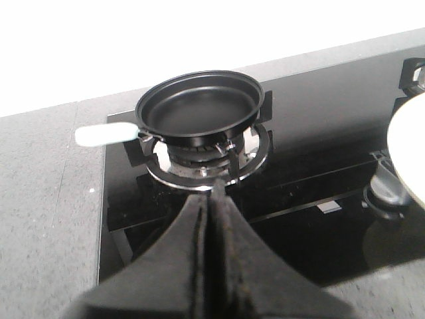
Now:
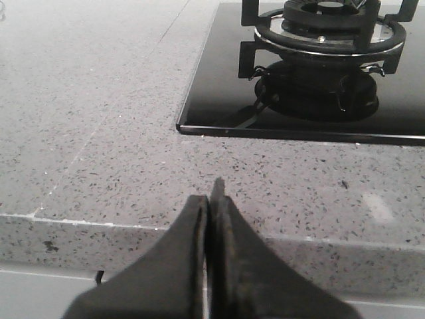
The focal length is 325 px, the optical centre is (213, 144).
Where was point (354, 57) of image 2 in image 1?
[230, 185]
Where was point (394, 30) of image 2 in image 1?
[260, 136]
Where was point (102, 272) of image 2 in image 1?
out of view
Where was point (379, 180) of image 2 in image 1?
out of view
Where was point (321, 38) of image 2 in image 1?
[203, 170]
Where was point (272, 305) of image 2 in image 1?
on the gripper
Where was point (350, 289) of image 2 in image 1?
out of view
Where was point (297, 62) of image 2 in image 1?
hidden
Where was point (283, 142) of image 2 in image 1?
out of view
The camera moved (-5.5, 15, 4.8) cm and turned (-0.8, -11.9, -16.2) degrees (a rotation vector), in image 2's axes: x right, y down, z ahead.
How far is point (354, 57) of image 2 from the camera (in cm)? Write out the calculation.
Match in image 1: (230, 185)
Lens distortion: small
Corrected for the turn = (230, 185) rotated by (0.8, 11.9, 16.2) degrees = (286, 194)
Parallax in y = 194 − 57 = 137 px
Pixels from centre = 194 − 144 = 50 px
Depth = (focal length × move down − pixels from centre × move ahead) ÷ parallax = (325 × 15 − 50 × 4.8) ÷ 137 = (4875 − 240) ÷ 137 = 4635 ÷ 137 = 33.8 cm
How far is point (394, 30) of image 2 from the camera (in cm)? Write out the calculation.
Match in image 1: (260, 136)
Lens distortion: small
Corrected for the turn = (260, 136) rotated by (0.8, 11.9, 16.2) degrees = (332, 155)
Parallax in y = 155 − 30 = 125 px
Pixels from centre = 155 − 144 = 11 px
Depth = (focal length × move down − pixels from centre × move ahead) ÷ parallax = (325 × 15 − 11 × 4.8) ÷ 125 = (4875 − 52.8) ÷ 125 = 4822.2 ÷ 125 = 38.6 cm
